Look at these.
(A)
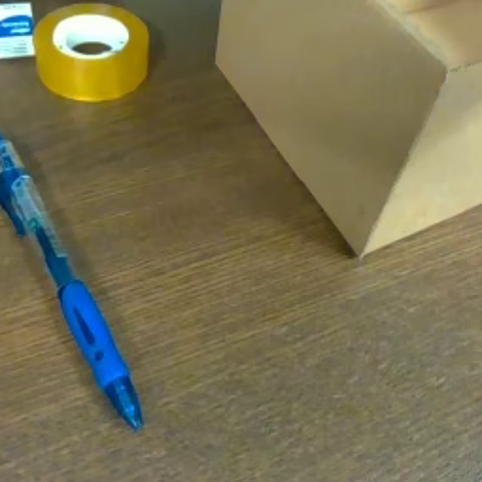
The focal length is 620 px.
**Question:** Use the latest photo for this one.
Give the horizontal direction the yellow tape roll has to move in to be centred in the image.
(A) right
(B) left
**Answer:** (A)

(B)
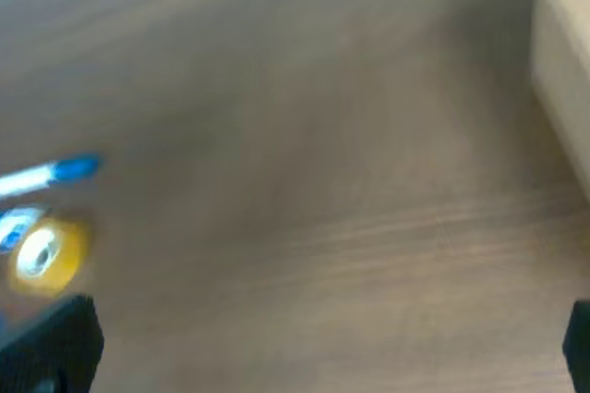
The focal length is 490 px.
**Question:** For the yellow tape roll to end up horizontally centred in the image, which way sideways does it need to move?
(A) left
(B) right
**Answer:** (B)

